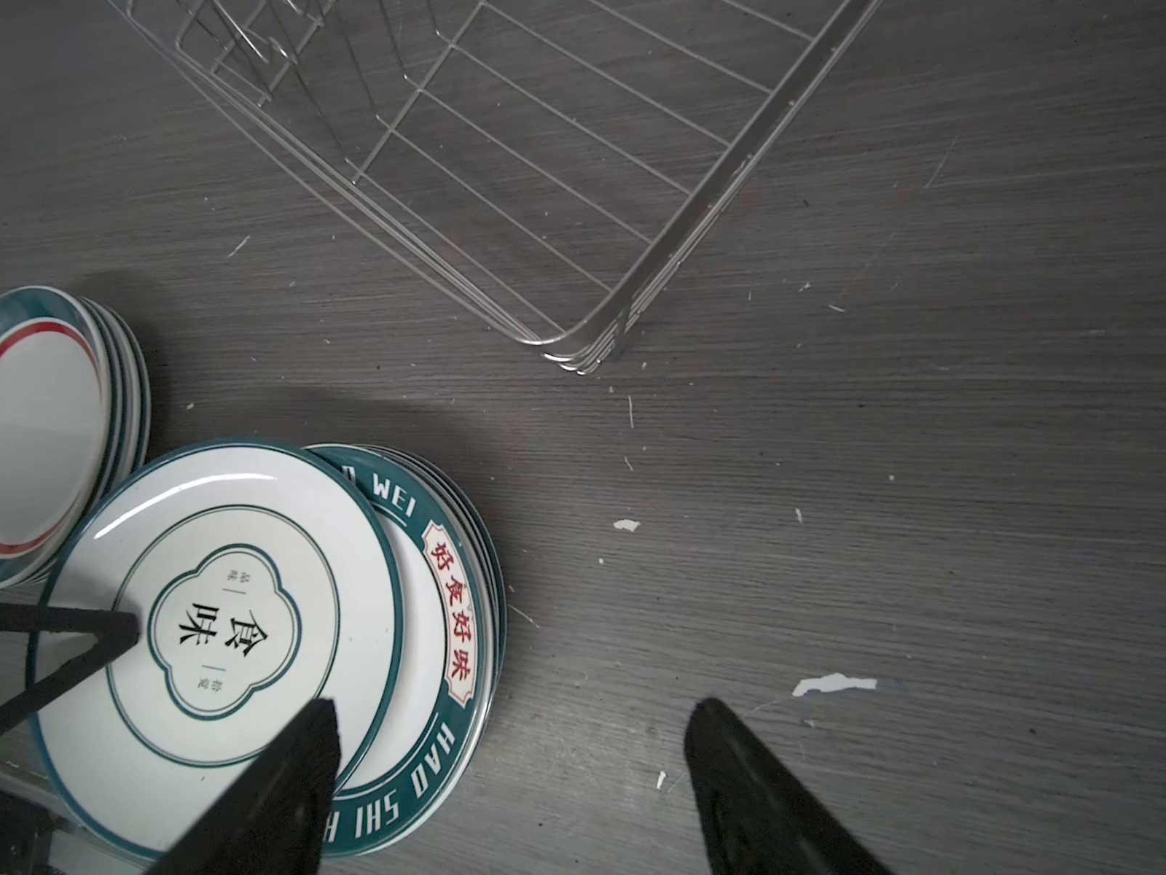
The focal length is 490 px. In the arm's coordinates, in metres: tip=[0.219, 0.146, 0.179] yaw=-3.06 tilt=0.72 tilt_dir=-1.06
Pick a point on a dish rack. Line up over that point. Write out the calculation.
Dish rack: pixel (535, 144)
Spot straight below the gripper: (624, 602)
Gap right in the picture ≈ -0.043 m
Gap up in the picture ≈ 0.257 m
Picture right, in the arm's axes = (cos(yaw), sin(yaw)) = (cos(-3.06), sin(-3.06)) = (-0.997, -0.082)
Picture up, in the arm's axes = (-sin(yaw), cos(yaw)) = (0.082, -0.997)
Move = gap right × picture right + gap up × picture up = -0.043 × (-0.997, -0.082) + 0.257 × (0.082, -0.997) = (0.064, -0.253) m
Target = tip + move = (0.219, 0.146) + (0.064, -0.253) = (0.283, -0.107) m
Length of the move = √(0.064² + (-0.253)²) = 0.261 m
Already lined up (within 0.02 m)? 0.261 ≥ 0.02, so no
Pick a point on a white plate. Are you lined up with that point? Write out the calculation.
White plate: pixel (234, 545)
Spot straight below the gripper: (624, 602)
Gap right in the picture ≈ -0.189 m
Gap up in the picture ≈ 0.030 m
Picture right, in the arm's axes = (cos(yaw), sin(yaw)) = (cos(-3.06), sin(-3.06)) = (-0.997, -0.082)
Picture up, in the arm's axes = (-sin(yaw), cos(yaw)) = (0.082, -0.997)
Move = gap right × picture right + gap up × picture up = -0.189 × (-0.997, -0.082) + 0.030 × (0.082, -0.997) = (0.191, -0.014) m
Target = tip + move = (0.219, 0.146) + (0.191, -0.014) = (0.410, 0.132) m
Length of the move = √(0.191² + (-0.014)²) = 0.192 m
Lined up (within 0.02 m)? 0.192 ≥ 0.02, so no
